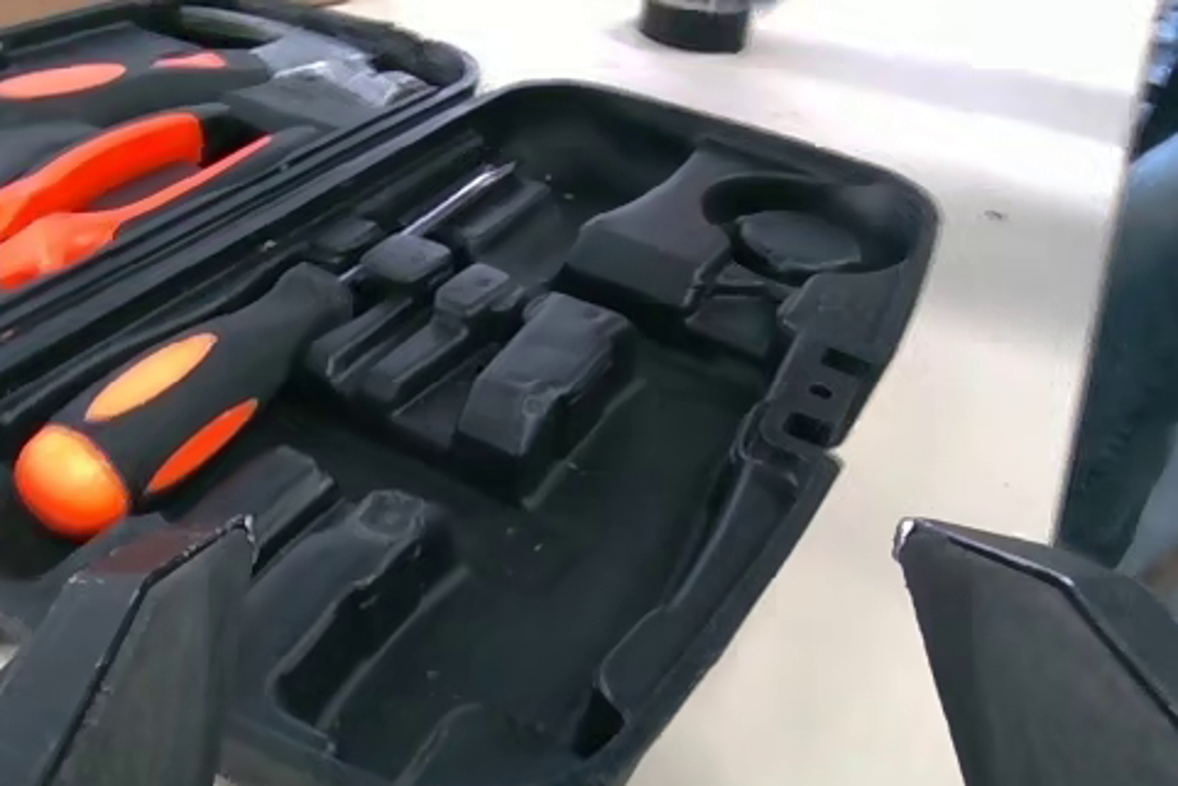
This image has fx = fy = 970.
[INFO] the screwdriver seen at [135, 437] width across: 0.9 inches
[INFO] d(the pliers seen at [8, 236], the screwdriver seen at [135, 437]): 3.4 inches
